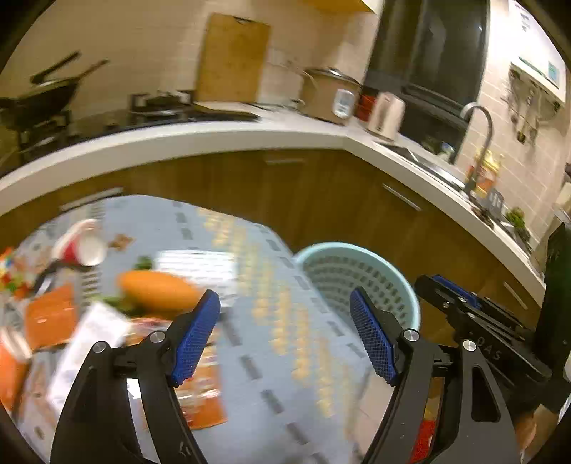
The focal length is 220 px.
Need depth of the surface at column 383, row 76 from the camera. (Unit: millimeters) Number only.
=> 977
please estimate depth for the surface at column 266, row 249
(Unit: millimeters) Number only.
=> 322
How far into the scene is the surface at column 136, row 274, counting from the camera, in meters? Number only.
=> 0.162
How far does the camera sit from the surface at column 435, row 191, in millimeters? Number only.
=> 496
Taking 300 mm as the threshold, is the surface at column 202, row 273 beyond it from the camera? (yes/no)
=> no
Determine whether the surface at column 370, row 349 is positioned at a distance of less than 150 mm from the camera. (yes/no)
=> yes
